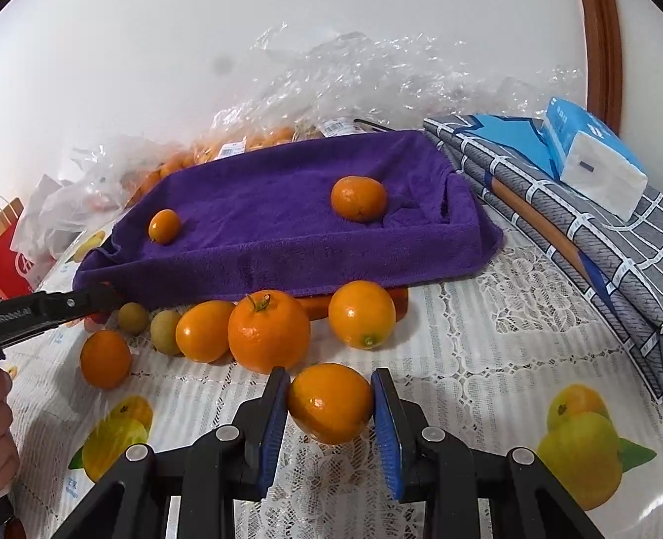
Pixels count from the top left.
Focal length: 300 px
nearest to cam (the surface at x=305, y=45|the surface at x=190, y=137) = surface at x=305, y=45
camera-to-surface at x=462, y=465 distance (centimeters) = 6
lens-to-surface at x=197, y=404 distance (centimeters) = 14
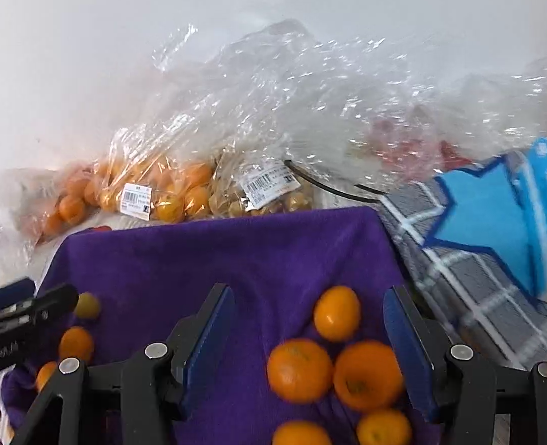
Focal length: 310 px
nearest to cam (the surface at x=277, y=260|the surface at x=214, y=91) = surface at x=277, y=260
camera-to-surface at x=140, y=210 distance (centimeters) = 34
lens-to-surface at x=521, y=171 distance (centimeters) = 24
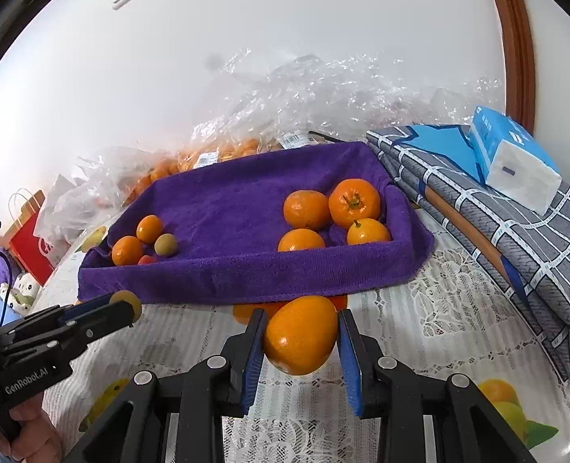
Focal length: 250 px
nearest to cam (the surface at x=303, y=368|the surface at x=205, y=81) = surface at x=303, y=368
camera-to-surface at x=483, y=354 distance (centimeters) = 10
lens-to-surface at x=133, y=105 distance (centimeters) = 45
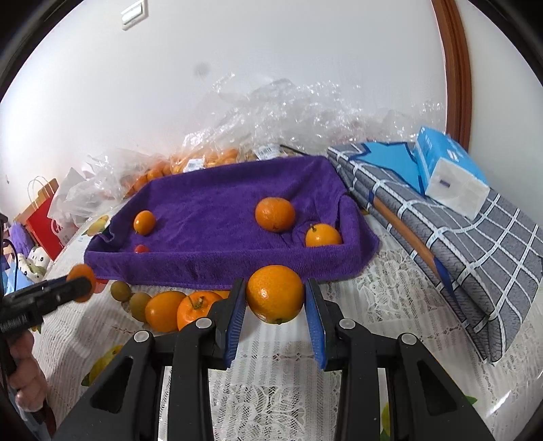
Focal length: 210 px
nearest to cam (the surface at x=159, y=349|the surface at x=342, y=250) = surface at x=159, y=349
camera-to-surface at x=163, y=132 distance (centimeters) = 45
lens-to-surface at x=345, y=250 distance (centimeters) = 15
